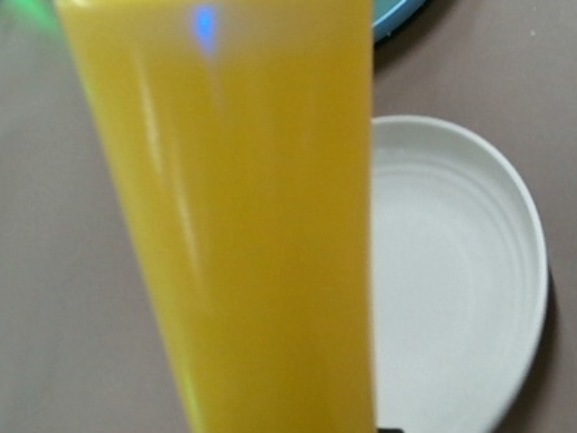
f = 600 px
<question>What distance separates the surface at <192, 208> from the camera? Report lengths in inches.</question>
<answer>Roughly 3.3 in.</answer>
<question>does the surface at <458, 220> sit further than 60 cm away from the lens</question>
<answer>Nope.</answer>
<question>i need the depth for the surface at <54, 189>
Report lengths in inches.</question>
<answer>Roughly 21.7 in.</answer>
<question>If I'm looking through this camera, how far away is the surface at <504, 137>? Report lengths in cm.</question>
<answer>Roughly 29.7 cm.</answer>
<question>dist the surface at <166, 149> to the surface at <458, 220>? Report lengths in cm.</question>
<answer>Roughly 22.4 cm.</answer>
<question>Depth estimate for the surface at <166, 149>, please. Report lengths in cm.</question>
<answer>Roughly 8.0 cm.</answer>
